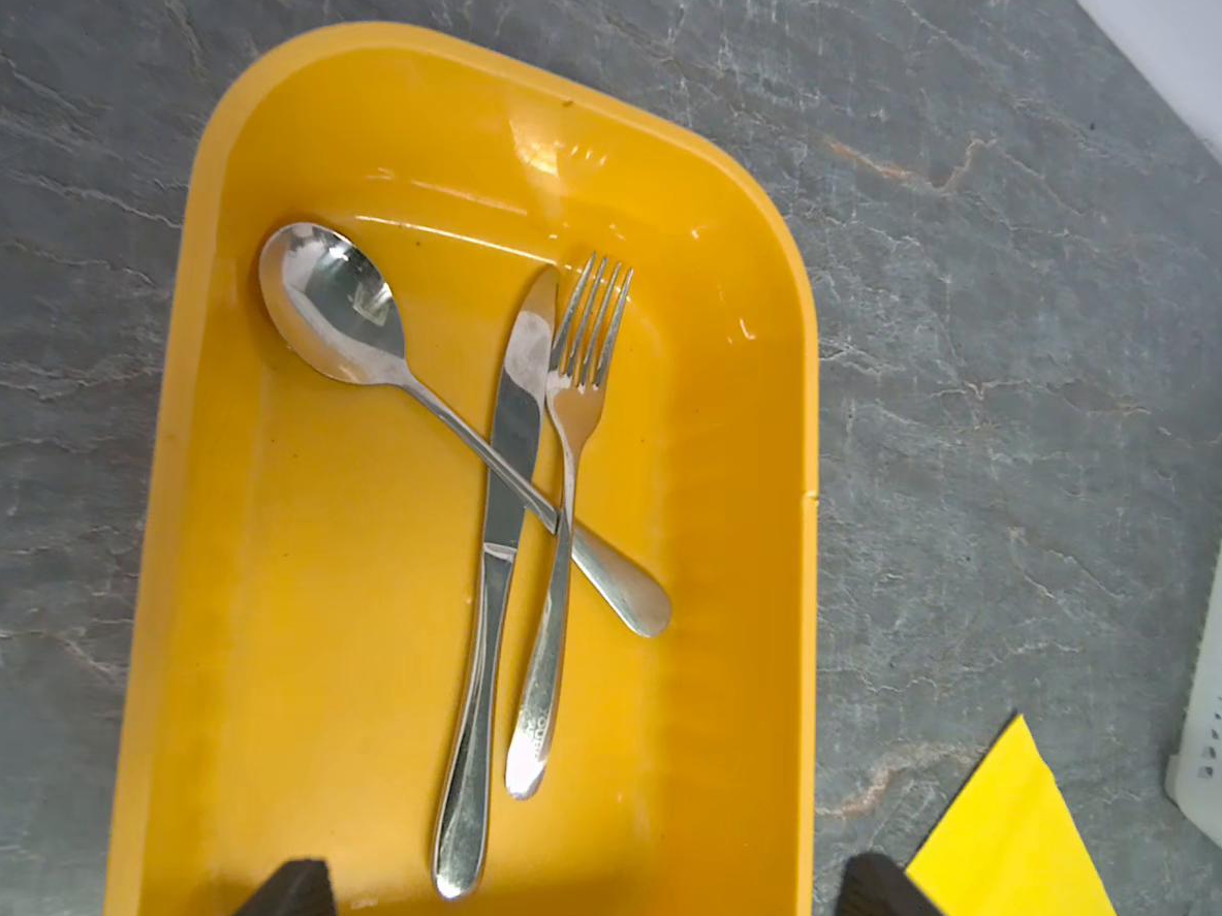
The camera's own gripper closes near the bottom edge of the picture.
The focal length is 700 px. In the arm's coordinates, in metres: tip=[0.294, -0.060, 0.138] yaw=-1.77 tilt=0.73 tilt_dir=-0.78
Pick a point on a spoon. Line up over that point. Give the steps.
Spoon: pixel (336, 309)
Spot straight below the gripper: (376, 739)
Error right in the image ≈ -0.020 m
Error up in the image ≈ 0.113 m
Image right, in the arm's axes = (cos(yaw), sin(yaw)) = (cos(-1.77), sin(-1.77)) = (-0.198, -0.980)
Image up, in the arm's axes = (-sin(yaw), cos(yaw)) = (0.980, -0.198)
Move = error right × image right + error up × image up = -0.020 × (-0.198, -0.980) + 0.113 × (0.980, -0.198) = (0.115, -0.003) m
Target = tip + move = (0.294, -0.060) + (0.115, -0.003) = (0.409, -0.063) m
Length of the move = √(0.115² + (-0.003)²) = 0.115 m
Lined up before moving (within 0.02 m)? 0.115 ≥ 0.02, so no
